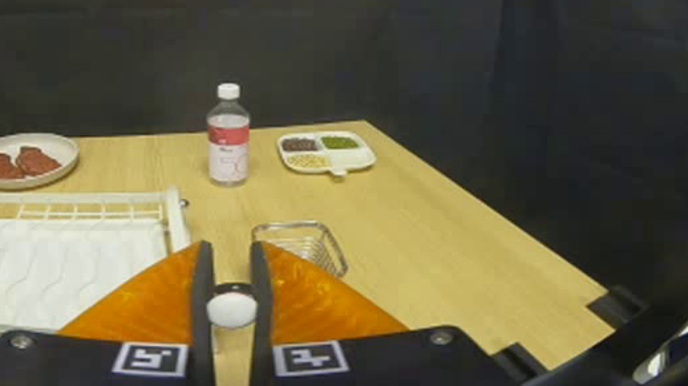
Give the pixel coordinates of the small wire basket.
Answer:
(302, 244)

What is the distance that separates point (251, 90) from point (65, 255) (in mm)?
561

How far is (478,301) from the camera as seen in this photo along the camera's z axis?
44.9 centimetres

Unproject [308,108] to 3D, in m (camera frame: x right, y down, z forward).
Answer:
(-0.074, -0.210, 0.924)

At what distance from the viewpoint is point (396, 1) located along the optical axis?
0.874 metres

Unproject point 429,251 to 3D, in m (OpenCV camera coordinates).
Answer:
(0.110, 0.087, 0.543)

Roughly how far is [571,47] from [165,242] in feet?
2.972

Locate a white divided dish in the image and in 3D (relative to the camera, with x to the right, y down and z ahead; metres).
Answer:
(327, 150), at (-0.030, -0.087, 0.785)

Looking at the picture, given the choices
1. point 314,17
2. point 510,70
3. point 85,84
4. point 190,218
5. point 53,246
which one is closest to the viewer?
point 53,246

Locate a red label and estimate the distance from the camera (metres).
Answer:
[229, 135], 0.588 metres

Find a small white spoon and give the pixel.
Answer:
(231, 305)

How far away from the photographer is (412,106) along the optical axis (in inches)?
40.22

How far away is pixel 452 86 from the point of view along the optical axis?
1034mm

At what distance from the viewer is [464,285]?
1.561ft

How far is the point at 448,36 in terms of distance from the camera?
3.155 ft

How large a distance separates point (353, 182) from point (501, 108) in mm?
549

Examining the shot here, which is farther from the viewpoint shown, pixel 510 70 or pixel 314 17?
pixel 510 70

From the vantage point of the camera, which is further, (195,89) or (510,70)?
(510,70)

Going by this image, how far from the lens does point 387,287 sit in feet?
1.530

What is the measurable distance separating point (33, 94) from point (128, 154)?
0.254 meters

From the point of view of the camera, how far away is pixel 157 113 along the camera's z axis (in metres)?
0.797

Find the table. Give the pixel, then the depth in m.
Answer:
(460,242), 0.569 m
